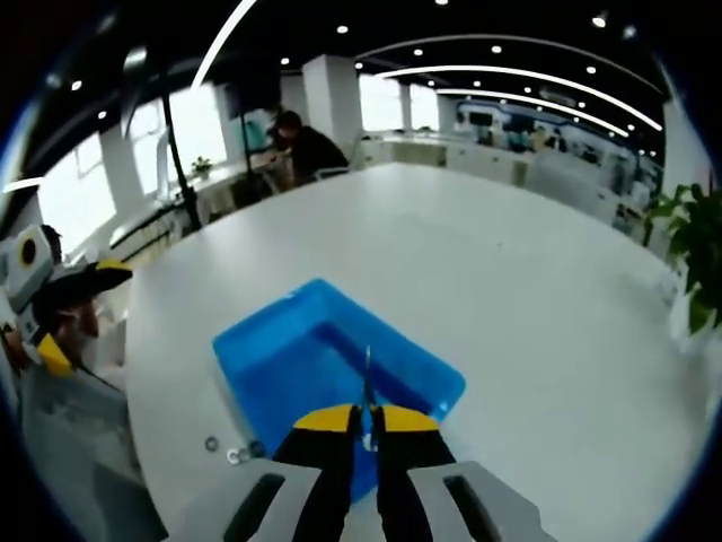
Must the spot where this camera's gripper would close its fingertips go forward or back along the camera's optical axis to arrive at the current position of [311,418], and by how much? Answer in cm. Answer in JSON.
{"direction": "back", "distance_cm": 4.2}

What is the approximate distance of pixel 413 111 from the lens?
4.16 m

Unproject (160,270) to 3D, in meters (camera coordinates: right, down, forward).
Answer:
(-0.475, -0.040, 0.406)

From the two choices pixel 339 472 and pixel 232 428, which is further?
pixel 232 428

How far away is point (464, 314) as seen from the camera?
0.25 metres

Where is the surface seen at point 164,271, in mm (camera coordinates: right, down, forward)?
(-452, -36, 398)

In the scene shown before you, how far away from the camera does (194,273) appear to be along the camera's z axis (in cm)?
37.0

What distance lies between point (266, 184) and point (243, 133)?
2.222 feet

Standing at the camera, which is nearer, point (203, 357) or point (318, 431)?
point (318, 431)

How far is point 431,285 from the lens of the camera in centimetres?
29.9

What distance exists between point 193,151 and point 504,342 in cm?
402.2

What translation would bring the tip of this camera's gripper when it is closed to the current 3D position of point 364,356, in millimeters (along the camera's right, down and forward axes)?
(-4, 1, 87)

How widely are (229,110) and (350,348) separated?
80.70 inches

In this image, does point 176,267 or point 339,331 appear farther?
point 176,267

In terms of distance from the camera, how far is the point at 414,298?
0.919 ft

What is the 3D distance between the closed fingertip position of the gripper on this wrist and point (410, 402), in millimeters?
66

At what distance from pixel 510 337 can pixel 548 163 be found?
1341mm

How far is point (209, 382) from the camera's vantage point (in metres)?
0.20

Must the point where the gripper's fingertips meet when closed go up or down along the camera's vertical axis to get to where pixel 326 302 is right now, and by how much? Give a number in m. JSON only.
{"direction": "up", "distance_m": 0.048}

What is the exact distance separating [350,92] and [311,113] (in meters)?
0.69

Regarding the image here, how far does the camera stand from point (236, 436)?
6.05 inches

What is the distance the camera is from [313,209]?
557mm

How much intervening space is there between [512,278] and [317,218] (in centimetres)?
40.4

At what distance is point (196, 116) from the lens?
216.0cm

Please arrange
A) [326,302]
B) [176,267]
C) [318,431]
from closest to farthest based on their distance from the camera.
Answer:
[318,431]
[326,302]
[176,267]

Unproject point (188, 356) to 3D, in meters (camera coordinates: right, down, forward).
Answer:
(-0.210, 0.082, 0.221)

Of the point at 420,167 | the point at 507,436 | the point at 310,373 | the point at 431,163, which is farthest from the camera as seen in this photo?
the point at 431,163
